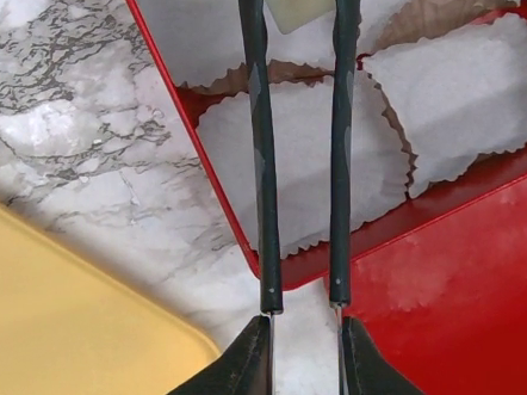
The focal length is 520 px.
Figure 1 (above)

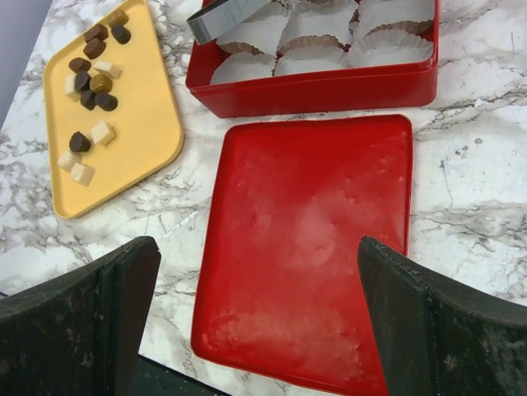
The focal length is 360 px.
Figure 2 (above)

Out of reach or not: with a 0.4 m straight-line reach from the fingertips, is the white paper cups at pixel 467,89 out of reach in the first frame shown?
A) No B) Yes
A
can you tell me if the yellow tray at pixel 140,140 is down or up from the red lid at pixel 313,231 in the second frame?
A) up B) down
A
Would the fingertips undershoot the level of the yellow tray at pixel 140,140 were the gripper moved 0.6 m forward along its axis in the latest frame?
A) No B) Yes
A
